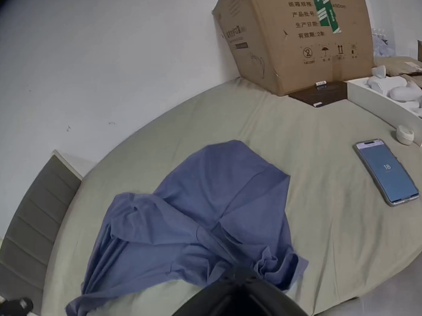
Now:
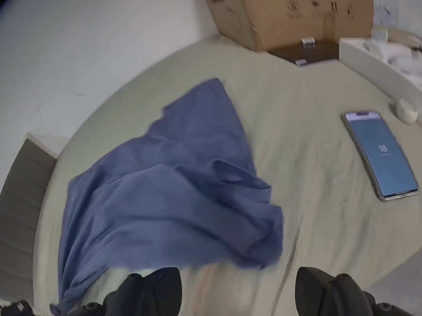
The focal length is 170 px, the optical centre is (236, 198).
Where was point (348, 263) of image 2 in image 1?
[371, 254]
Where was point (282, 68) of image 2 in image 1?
[302, 110]
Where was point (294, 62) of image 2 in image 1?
[312, 104]
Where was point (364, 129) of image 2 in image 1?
[371, 154]
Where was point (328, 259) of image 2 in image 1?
[354, 254]
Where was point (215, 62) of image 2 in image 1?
[243, 105]
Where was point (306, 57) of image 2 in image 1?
[321, 99]
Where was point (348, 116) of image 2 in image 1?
[358, 145]
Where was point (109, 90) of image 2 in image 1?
[139, 124]
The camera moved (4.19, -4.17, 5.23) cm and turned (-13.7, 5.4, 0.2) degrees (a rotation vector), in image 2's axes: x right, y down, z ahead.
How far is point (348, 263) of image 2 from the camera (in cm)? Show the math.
In image 1: (371, 254)
Lens distortion: too large to triangulate
Depth ≈ 15.5 cm
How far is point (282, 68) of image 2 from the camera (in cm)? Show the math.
In image 1: (302, 110)
Lens distortion: too large to triangulate
Depth ≈ 31.9 cm
